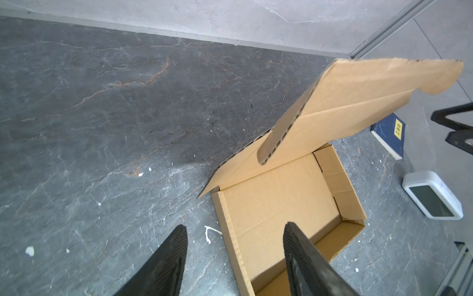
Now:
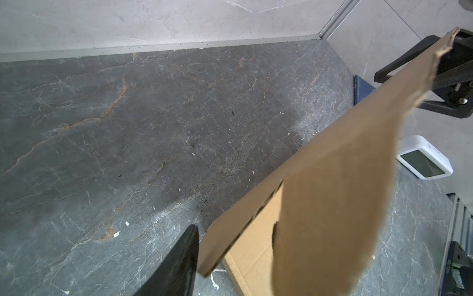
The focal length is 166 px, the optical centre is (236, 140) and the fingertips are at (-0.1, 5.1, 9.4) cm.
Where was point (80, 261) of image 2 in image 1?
[112, 185]
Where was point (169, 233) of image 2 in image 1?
[180, 187]
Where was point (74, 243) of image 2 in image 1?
[110, 171]
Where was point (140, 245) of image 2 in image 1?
[156, 188]
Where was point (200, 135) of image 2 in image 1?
[220, 117]
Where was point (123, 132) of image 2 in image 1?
[160, 98]
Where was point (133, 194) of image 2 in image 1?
[158, 148]
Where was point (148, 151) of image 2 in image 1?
[176, 119]
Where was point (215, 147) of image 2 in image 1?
[230, 130]
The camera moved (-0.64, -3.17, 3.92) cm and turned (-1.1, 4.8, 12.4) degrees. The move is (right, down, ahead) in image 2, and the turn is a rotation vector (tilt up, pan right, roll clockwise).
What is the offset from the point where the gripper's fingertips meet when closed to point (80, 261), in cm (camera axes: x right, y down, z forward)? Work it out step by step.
In image 1: (112, 185)
Lens distortion: small, but non-square pixels can throw off triangulation
Estimated depth ≈ 18.6 cm
Right of the camera ≈ -17.5 cm
Down from the camera ≈ 12.7 cm
From the fingertips = (right, down, depth) − fingertips = (-17.5, 12.7, 18.6) − (-0.1, 5.1, 9.4) = (-17.4, 7.6, 9.2) cm
Would the fingertips close on that exact spot? no
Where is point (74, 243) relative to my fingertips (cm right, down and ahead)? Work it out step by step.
In image 1: (110, 171)
Lens distortion: small, but non-square pixels can throw off triangulation
Estimated depth ≈ 18.9 cm
Right of the camera ≈ -18.5 cm
Down from the camera ≈ 11.0 cm
From the fingertips = (right, down, depth) − fingertips = (-18.5, 11.0, 18.9) − (-0.1, 5.1, 9.4) = (-18.4, 5.9, 9.5) cm
Would the fingertips close on that exact spot? no
